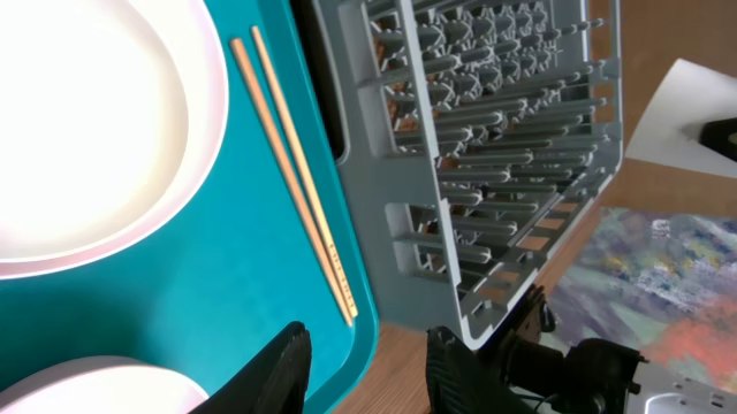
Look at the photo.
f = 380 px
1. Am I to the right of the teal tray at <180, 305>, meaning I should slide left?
yes
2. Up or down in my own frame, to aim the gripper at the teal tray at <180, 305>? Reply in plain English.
To aim directly at the teal tray at <180, 305>, the end effector must shift, in its own frame, down.
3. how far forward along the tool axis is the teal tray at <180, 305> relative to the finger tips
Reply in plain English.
The remaining forward travel before the fingers are even with the teal tray at <180, 305> is 108 millimeters.
